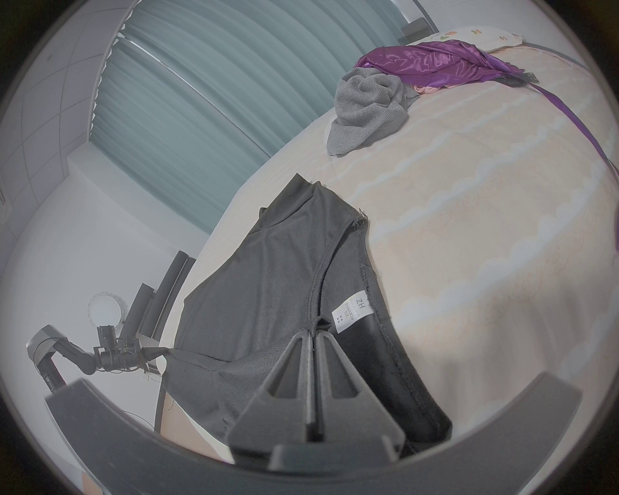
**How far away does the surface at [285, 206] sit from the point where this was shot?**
about 30 cm

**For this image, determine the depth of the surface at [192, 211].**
about 207 cm

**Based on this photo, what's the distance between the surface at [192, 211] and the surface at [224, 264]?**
about 230 cm

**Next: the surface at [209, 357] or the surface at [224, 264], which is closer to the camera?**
the surface at [209, 357]

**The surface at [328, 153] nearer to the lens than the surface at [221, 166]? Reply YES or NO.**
YES

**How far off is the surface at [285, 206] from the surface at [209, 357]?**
about 28 cm

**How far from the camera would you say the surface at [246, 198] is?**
about 77 cm

